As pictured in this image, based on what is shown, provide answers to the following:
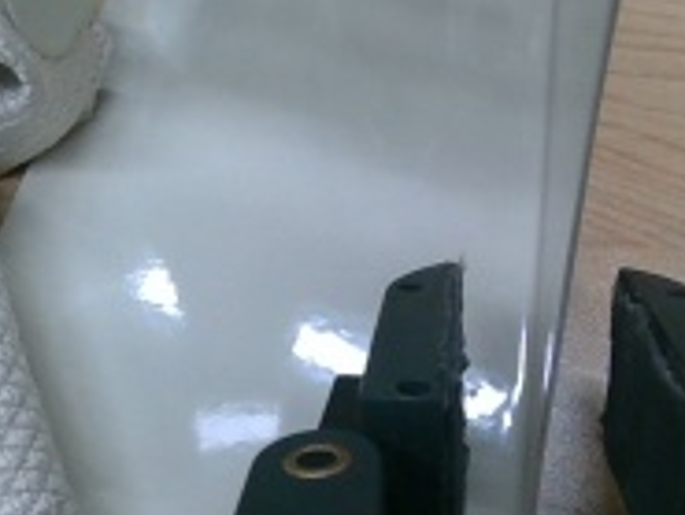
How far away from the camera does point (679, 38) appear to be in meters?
0.147

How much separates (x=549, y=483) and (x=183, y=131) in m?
0.087

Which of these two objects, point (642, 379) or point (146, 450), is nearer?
point (642, 379)

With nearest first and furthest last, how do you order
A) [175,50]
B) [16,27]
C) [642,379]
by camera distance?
[642,379] < [16,27] < [175,50]

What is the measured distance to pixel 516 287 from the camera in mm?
121

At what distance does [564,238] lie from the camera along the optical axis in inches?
4.92

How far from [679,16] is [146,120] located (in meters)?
0.101

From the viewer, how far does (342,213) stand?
0.133m

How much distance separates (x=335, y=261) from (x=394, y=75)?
0.134 feet

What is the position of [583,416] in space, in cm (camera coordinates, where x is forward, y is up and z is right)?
(10.8, -2.2, 3.4)

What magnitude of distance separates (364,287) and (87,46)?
0.212 ft

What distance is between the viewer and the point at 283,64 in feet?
0.503

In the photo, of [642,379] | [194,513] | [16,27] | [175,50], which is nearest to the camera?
[642,379]

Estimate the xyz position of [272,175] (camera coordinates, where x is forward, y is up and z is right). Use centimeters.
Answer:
(13.9, 1.3, -1.1)

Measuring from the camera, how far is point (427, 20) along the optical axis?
6.17 inches

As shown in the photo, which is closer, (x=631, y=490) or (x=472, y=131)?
(x=631, y=490)

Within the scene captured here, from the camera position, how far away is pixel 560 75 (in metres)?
0.145

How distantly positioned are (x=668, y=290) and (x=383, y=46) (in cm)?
8.4

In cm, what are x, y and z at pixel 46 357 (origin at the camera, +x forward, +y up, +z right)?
(12.6, -1.5, -4.3)

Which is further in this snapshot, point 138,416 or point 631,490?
point 138,416

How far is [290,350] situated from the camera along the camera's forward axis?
4.73 inches

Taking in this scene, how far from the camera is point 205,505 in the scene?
10.9 centimetres

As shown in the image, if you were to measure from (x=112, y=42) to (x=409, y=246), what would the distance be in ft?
0.241
